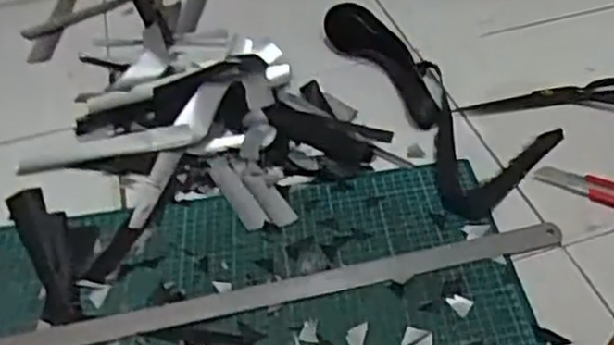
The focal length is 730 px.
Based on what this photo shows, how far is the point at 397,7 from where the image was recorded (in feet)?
3.78

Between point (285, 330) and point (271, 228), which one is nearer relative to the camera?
point (285, 330)

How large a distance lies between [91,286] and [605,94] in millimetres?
609

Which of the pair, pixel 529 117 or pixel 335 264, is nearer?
pixel 335 264

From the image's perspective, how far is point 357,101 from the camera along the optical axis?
2.955ft

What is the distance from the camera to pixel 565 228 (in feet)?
2.30

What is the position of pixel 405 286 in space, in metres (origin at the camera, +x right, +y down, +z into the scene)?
(0.092, 0.105, 0.672)

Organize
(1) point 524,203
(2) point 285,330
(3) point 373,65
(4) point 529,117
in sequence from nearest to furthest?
1. (2) point 285,330
2. (1) point 524,203
3. (4) point 529,117
4. (3) point 373,65

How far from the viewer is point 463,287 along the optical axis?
0.66 metres

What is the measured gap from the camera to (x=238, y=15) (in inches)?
48.86

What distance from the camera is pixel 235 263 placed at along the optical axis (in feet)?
2.37

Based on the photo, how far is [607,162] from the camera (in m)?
0.77

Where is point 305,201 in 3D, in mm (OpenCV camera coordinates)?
(1, 30, 780)

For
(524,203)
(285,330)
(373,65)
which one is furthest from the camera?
(373,65)

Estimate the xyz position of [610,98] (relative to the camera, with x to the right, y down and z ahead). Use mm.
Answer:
(367, -89, 846)

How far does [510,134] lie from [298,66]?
30.5 centimetres

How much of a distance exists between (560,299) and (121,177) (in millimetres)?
492

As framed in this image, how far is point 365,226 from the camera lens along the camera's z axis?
29.04 inches

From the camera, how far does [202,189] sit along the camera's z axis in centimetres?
82.2

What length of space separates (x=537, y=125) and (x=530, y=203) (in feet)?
0.46

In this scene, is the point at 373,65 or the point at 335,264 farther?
the point at 373,65

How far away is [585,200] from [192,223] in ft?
1.34

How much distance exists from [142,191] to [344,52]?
0.34 metres
